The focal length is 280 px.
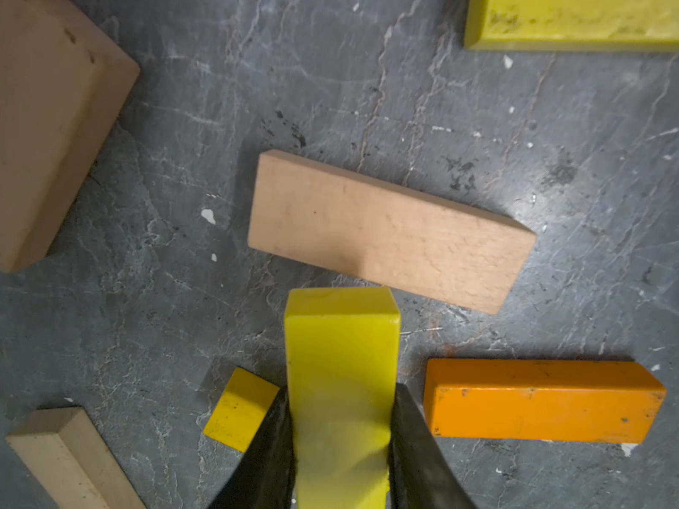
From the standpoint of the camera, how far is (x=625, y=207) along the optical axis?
0.310ft

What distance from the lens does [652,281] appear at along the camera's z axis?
0.104 meters

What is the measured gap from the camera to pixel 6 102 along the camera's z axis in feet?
0.267

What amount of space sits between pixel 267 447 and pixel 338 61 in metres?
0.101

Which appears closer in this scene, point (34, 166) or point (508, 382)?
point (34, 166)

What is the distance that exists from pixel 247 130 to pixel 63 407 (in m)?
0.169

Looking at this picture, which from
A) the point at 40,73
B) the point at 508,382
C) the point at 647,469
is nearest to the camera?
the point at 40,73

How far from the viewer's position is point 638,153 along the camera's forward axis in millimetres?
88

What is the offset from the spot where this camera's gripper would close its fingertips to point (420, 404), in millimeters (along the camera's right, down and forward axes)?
(36, 18, 37)

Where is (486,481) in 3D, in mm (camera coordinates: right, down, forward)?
(78, 112, 154)

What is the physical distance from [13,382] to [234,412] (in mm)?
122

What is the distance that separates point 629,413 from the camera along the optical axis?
111 mm

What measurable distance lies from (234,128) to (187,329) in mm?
84

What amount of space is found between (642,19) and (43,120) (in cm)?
16.1

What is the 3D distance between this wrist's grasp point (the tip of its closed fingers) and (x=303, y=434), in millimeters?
20

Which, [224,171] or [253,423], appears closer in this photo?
[224,171]

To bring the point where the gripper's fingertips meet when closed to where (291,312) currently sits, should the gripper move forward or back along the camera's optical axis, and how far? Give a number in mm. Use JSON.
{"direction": "back", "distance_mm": 27}

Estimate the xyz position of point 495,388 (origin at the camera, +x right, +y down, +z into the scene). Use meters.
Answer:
(0.059, 0.048, 0.109)

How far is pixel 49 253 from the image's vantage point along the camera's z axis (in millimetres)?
117

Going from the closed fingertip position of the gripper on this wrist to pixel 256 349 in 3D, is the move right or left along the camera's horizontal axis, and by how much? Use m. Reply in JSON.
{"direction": "left", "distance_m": 0.038}

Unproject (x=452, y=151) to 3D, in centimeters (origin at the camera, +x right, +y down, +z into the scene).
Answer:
(3.7, -3.2, 9.1)

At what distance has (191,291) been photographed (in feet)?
0.391

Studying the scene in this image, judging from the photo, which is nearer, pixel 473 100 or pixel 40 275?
pixel 473 100

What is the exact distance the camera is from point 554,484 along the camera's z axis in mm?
151

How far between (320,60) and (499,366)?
0.406ft

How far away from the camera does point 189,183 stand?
0.333ft

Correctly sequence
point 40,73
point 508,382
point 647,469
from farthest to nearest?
point 647,469, point 508,382, point 40,73
